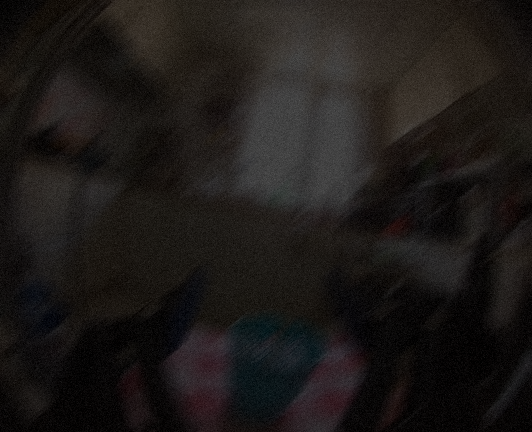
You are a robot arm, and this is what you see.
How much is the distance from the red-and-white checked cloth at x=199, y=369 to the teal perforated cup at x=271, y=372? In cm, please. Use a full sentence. The red-and-white checked cloth at x=199, y=369 and the teal perforated cup at x=271, y=372 are 21.4cm apart.
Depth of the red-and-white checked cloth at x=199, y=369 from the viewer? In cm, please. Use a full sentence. The range from the camera to the red-and-white checked cloth at x=199, y=369 is 29.7cm.
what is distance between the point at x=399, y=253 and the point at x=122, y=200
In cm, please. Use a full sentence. In the real scene, the point at x=399, y=253 and the point at x=122, y=200 are separated by 183.3cm, point to point.
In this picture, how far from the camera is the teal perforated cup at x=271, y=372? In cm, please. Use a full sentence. By my estimate, the teal perforated cup at x=271, y=372 is 17.9cm from the camera.
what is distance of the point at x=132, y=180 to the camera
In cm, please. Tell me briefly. The depth of the point at x=132, y=180 is 156.7cm.
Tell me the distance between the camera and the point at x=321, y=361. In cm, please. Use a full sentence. In camera coordinates, the point at x=321, y=361 has a depth of 38.3cm.
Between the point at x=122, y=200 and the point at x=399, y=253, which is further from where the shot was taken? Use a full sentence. Of the point at x=399, y=253 and the point at x=122, y=200, the one sitting further away is the point at x=122, y=200.
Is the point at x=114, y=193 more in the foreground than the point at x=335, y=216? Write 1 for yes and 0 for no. 1
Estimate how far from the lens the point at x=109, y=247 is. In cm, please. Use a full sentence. From the viewpoint of this photo, the point at x=109, y=247 is 109.6cm away.
